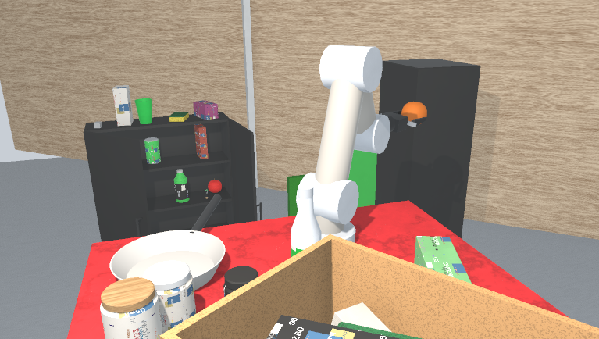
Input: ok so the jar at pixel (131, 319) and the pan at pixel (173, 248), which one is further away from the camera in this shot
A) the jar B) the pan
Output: B
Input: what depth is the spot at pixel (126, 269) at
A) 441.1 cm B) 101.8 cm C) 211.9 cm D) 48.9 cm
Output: B
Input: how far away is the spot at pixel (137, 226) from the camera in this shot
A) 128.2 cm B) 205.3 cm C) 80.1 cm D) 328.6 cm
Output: B
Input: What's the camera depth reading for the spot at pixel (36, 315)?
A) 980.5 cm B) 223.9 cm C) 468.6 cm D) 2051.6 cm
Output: B
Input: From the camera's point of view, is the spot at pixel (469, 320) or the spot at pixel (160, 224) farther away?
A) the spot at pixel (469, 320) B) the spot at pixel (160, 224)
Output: B
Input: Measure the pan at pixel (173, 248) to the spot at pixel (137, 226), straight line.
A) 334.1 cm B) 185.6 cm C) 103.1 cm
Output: C
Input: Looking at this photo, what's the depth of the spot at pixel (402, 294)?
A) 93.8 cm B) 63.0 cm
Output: B
